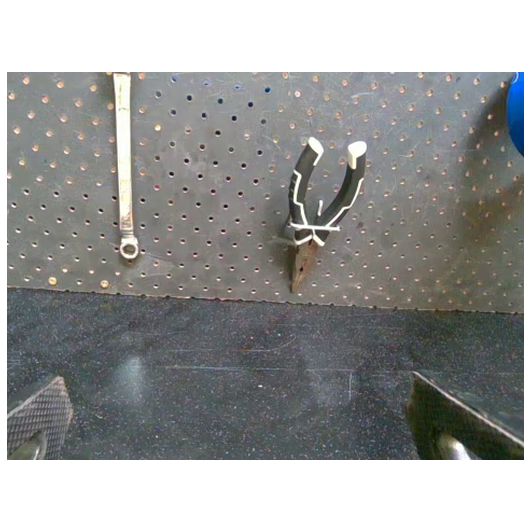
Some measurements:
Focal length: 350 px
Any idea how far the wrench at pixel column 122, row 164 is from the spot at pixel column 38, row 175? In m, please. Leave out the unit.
0.079

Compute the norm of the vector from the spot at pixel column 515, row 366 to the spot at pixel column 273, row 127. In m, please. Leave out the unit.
0.327

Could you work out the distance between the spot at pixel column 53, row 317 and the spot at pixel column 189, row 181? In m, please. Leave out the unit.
0.184

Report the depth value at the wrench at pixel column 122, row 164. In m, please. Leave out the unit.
0.304

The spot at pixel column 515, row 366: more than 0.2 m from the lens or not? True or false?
True

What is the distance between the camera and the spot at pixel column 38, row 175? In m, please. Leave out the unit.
0.298

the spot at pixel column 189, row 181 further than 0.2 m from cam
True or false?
True

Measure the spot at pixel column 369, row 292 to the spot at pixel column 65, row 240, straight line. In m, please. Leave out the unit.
0.329

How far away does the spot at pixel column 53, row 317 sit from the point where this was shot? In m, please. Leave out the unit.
0.314

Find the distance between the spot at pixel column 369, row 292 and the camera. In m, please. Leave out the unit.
0.407

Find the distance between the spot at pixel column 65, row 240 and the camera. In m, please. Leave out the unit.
0.329

